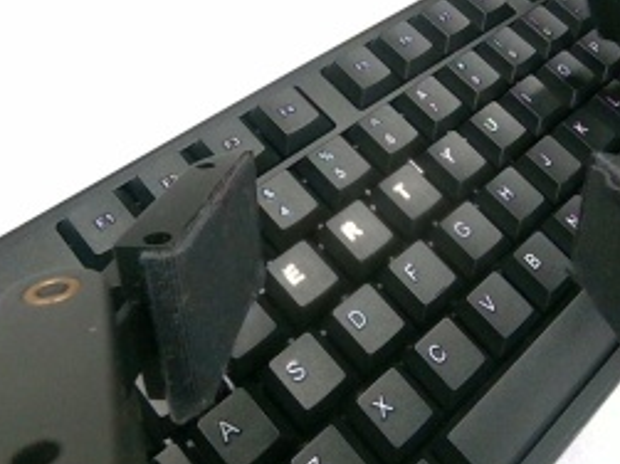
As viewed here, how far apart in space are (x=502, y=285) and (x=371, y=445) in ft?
0.170

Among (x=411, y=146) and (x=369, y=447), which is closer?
(x=369, y=447)

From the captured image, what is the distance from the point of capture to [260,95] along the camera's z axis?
0.160 meters

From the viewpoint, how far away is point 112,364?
66mm

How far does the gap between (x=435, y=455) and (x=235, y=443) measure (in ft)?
0.145

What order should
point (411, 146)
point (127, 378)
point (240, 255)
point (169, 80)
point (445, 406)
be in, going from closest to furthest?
point (127, 378), point (240, 255), point (445, 406), point (411, 146), point (169, 80)

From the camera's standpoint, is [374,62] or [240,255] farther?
[374,62]

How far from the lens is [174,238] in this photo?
80 millimetres

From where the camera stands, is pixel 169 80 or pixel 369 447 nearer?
pixel 369 447

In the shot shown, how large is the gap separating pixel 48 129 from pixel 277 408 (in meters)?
0.114

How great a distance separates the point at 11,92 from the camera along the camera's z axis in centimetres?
18.1

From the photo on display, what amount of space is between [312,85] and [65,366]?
0.118 meters

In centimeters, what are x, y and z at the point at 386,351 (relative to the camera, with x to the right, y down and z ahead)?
(1.9, 2.9, 12.7)

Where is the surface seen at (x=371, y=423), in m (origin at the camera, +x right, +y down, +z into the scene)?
(0.014, 0.043, 0.118)

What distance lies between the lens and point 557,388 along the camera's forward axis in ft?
0.404

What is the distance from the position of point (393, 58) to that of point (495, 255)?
0.234ft

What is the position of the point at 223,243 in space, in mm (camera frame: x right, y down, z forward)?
(-14, 2, 94)

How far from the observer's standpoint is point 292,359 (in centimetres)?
12.4

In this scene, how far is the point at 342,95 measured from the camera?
16.4 centimetres

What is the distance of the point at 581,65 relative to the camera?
0.169 meters

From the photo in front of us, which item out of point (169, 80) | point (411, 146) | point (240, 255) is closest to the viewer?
point (240, 255)

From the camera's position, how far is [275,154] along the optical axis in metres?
0.152

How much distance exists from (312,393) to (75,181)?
0.097 metres
